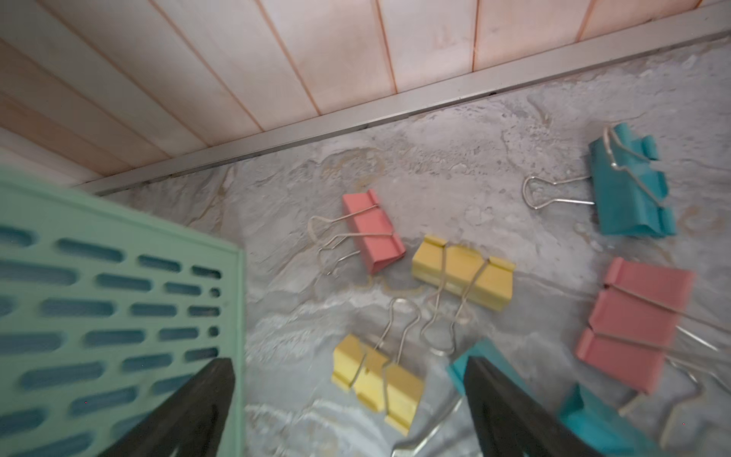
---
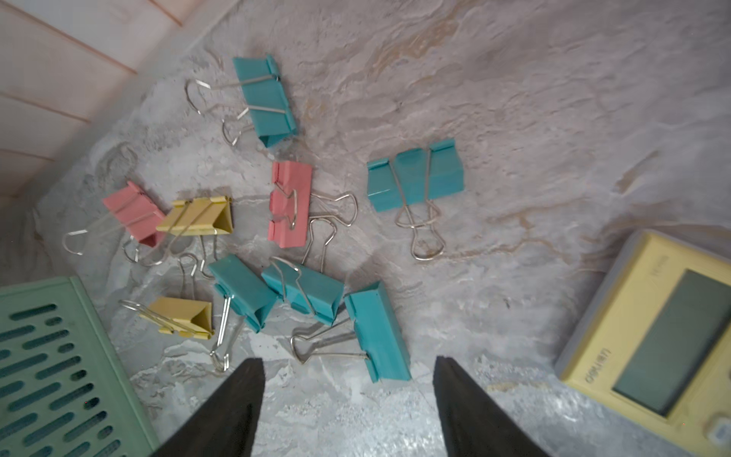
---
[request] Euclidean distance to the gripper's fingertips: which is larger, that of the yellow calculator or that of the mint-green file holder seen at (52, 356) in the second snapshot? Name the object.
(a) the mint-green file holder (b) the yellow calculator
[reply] (a) the mint-green file holder
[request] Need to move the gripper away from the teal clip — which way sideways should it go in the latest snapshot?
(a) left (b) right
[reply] (a) left
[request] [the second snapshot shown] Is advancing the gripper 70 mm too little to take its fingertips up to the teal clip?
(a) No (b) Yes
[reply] (a) No
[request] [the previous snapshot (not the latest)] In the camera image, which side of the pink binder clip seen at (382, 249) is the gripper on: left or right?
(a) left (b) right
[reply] (a) left
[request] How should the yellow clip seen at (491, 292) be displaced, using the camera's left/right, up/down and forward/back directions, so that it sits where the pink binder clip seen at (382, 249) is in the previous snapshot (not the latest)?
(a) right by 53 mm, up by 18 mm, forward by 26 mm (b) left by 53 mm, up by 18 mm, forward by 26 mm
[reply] (b) left by 53 mm, up by 18 mm, forward by 26 mm
